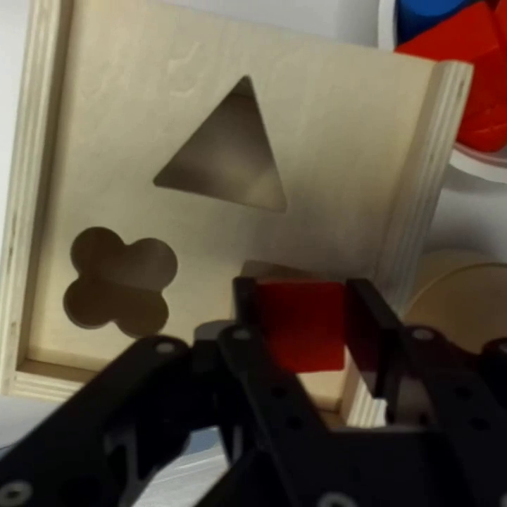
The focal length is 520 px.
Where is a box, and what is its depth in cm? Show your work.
Location: (340, 119)
Endpoints: (9, 189), (423, 241)
Size in the image = √((423 - 9)² + (241 - 189)²) = 417 px
Actual size ≈ 14.2 cm
Distance from the camera = focal length · actual size / size in the image = 520 · 14.2 / 417 = 17.7 cm
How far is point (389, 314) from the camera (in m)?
0.140
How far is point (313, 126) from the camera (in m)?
0.178
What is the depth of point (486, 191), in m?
0.311
